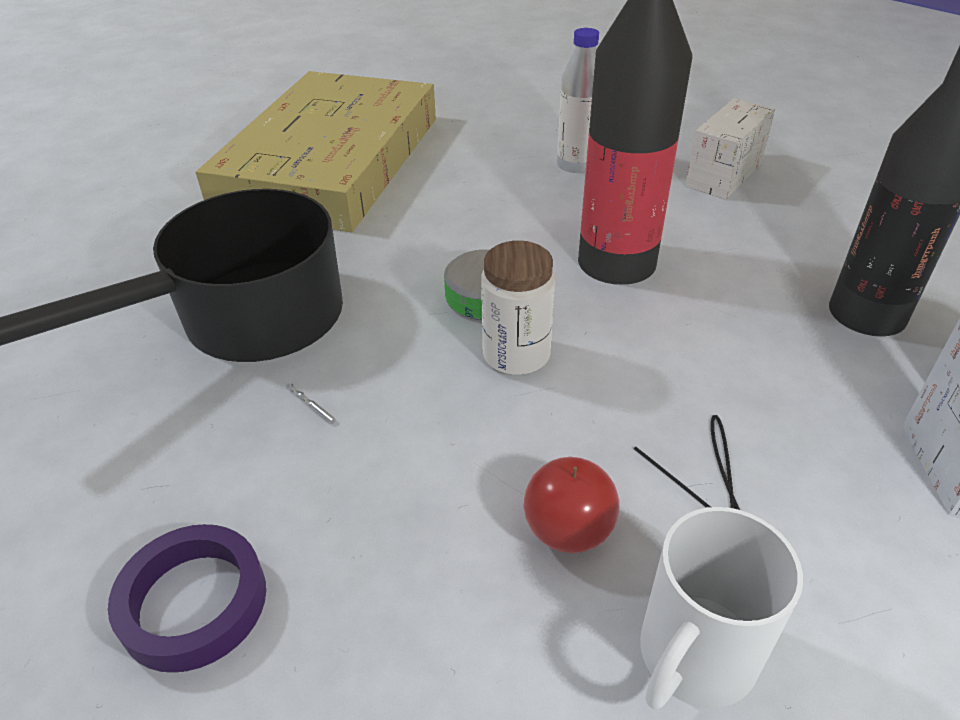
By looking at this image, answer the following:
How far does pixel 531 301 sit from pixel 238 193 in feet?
1.157

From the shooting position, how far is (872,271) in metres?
0.712

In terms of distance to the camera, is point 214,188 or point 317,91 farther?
point 317,91

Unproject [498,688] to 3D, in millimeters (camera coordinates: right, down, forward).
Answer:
(12, 218, 500)

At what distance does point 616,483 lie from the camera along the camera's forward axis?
0.623 metres

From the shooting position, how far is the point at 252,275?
33.00 inches

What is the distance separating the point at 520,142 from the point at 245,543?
0.713m

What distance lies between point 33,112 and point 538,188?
2.648 feet

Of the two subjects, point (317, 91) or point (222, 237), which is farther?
point (317, 91)

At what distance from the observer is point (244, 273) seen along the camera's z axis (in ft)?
2.760

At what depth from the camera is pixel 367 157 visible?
92.7cm

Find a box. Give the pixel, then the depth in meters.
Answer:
[729,148], 0.903 meters

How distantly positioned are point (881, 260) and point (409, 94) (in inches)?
25.85

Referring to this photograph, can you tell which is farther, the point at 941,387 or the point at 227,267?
the point at 227,267

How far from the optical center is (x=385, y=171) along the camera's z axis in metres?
0.970

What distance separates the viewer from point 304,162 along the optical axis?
36.26 inches

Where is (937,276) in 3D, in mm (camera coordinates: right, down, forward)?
(498, -91, 821)

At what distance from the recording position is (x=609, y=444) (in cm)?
65.4
